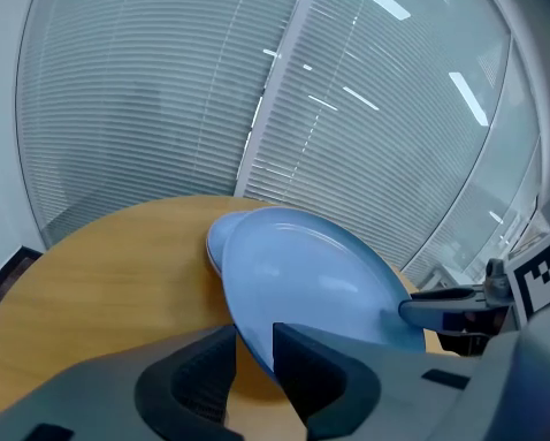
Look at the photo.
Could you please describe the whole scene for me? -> A light blue plate is tilted up above a wooden table with a curved edge, with another pale blue dish partly hidden behind it. Dark gripper fingers reach in from the bottom, and a second gripper is at the plate's edge on the right, near a black-and-white marker. Behind the table are glass panels with horizontal blinds and reflections of bright lights.
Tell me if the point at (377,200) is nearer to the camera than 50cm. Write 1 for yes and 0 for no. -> 0
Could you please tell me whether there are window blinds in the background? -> Yes, there are horizontal blinds behind the glass in the background.
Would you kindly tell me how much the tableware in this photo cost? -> I'm sorry, but the photo doesn't show what it cost, so I can't tell.
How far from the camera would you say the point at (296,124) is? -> approx. 56.1cm
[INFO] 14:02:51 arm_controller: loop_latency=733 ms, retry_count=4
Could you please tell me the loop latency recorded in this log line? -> The recorded loop latency is 733 ms.
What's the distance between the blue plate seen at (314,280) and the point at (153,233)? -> approx. 30.3cm
